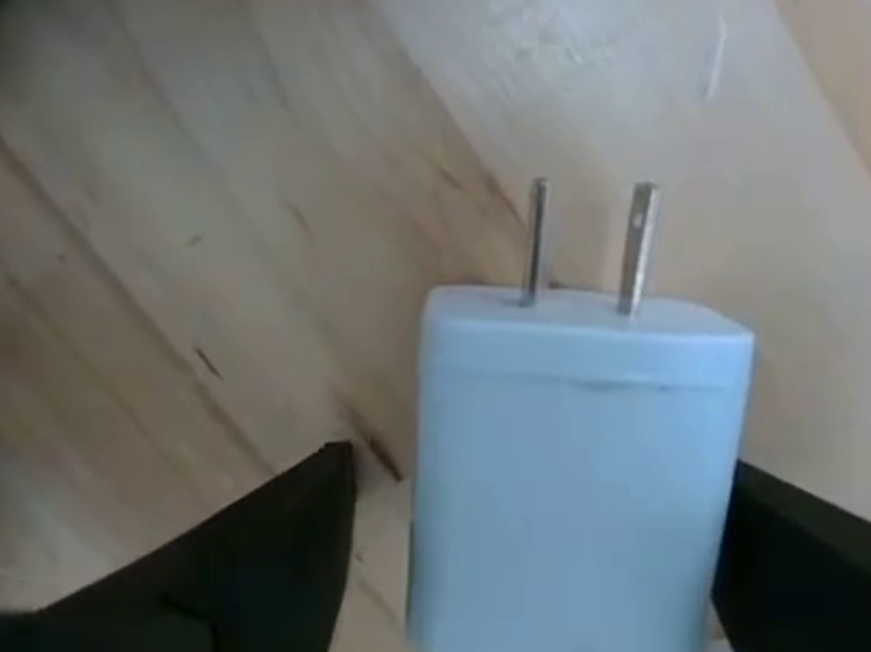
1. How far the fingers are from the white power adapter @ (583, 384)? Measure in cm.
4.1
